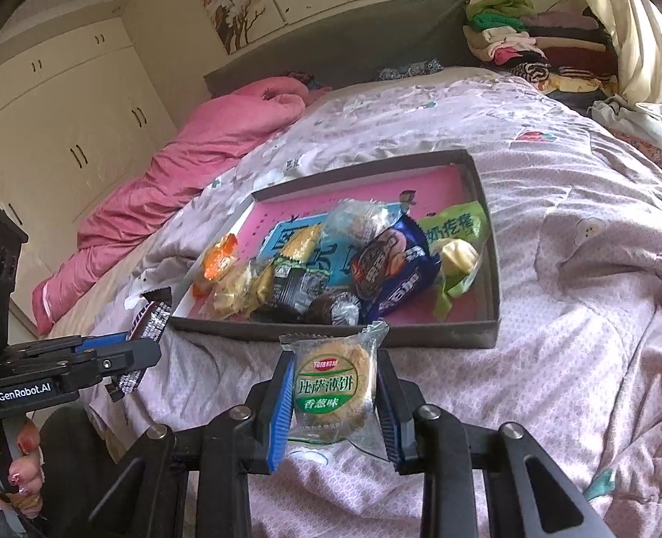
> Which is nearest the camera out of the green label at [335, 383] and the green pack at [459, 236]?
green label
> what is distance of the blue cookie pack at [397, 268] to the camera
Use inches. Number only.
6.5
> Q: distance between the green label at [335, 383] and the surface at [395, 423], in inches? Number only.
1.2
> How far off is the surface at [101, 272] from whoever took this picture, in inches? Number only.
25.3
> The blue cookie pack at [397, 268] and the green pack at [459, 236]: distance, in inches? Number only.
2.3
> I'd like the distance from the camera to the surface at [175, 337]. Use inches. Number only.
9.6
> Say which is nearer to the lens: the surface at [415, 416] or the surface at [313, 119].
surface at [415, 416]
